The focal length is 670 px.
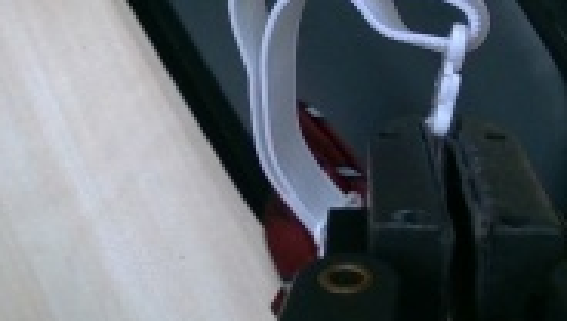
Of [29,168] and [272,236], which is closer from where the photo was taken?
[272,236]

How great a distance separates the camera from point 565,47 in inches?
10.98

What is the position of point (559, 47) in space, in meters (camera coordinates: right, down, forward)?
(0.121, -0.049, 0.280)

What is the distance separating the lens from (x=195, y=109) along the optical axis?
0.305 metres

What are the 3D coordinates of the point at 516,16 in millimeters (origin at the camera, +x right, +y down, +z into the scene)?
(104, -64, 286)

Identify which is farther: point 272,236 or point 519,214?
point 272,236

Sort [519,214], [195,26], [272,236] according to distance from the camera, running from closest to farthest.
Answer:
[519,214]
[272,236]
[195,26]

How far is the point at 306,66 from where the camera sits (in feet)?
0.993

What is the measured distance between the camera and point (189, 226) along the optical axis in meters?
0.305

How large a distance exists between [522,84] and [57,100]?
0.695ft

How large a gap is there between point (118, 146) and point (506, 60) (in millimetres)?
179

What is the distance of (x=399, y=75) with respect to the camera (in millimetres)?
294

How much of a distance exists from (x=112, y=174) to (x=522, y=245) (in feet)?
0.861

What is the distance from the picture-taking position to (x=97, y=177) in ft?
1.033

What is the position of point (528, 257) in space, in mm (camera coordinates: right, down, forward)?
(27, 11, 72)

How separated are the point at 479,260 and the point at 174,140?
248mm

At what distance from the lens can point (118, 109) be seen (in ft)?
1.039

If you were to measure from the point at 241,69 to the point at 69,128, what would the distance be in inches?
3.29

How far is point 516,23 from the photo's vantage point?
286 mm

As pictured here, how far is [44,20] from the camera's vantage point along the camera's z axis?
0.329 meters

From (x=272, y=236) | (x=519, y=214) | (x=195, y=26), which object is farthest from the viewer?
(x=195, y=26)

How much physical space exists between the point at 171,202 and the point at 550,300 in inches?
9.91
